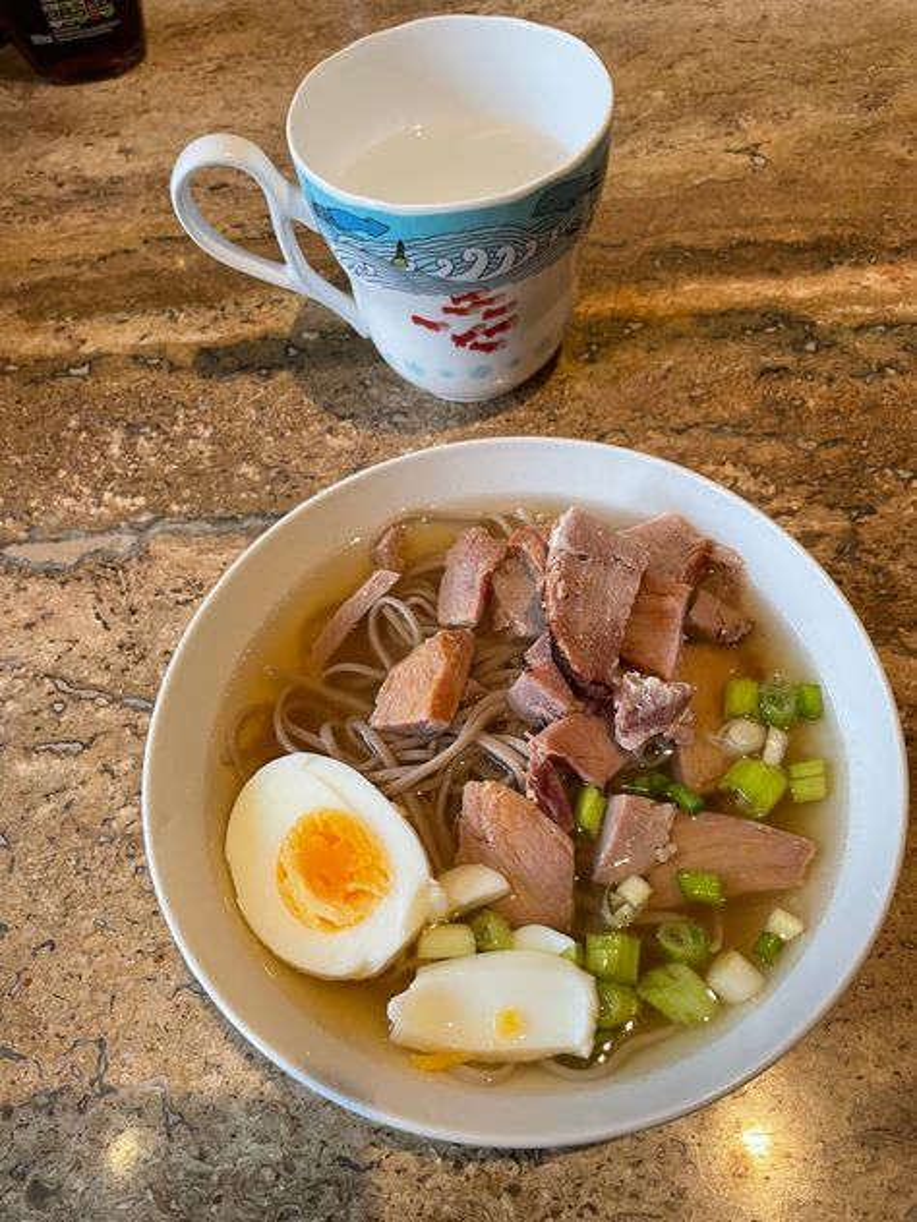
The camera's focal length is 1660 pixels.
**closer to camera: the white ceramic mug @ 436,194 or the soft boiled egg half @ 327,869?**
the soft boiled egg half

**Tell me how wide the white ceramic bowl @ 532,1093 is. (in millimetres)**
185 millimetres

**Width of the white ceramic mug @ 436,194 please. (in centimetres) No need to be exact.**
11 centimetres

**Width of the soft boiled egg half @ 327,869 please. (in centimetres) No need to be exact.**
5 centimetres

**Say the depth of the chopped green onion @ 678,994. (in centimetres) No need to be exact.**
40 centimetres

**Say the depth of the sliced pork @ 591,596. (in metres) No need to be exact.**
0.43 metres

